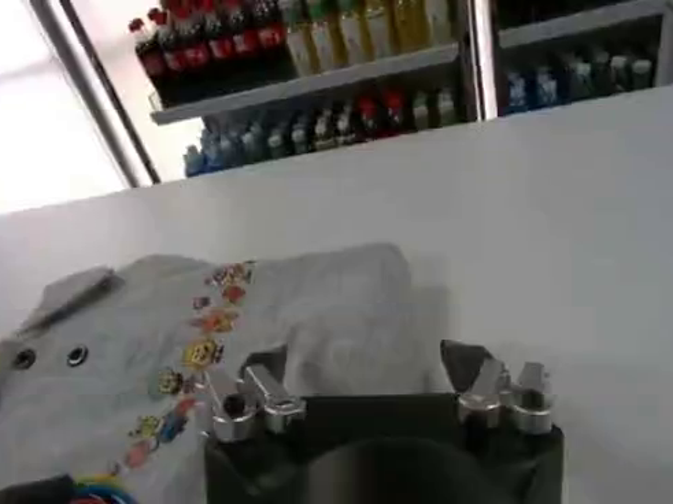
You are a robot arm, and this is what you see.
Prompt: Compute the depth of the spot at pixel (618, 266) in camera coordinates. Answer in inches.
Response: 10.4

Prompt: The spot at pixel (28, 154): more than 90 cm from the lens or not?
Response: yes

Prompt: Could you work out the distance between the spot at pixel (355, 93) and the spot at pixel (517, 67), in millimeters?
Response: 485

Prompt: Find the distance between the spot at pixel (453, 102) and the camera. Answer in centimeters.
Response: 123.5

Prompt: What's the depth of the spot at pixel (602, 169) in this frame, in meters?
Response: 0.358

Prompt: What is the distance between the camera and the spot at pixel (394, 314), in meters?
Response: 0.274

